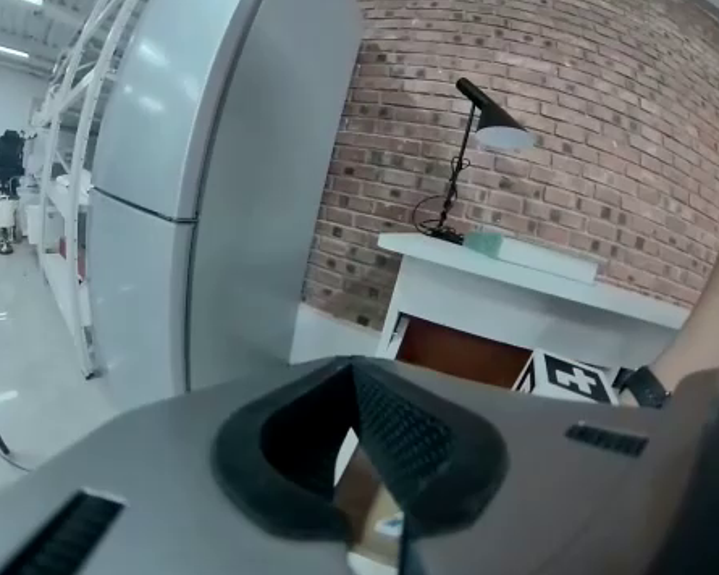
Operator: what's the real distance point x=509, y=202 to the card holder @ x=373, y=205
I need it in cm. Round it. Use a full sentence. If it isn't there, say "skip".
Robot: skip
Operator: need distance the black lamp @ x=483, y=128 to point x=134, y=144
I need it in cm. Round it. Use a full sentence. If it isn't there, say "skip".
Robot: As the crow flies, the black lamp @ x=483, y=128 to point x=134, y=144 is 80 centimetres.
Operator: How far away from the viewer does point x=201, y=133 sit, in cm? Round it. Use a full sentence.
Robot: The distance between the lens and point x=201, y=133 is 30 centimetres.
Operator: How far are point x=188, y=139 and point x=517, y=113 from each other, in cm? Round it. Use a full sentence.
Robot: The distance from point x=188, y=139 to point x=517, y=113 is 95 centimetres.
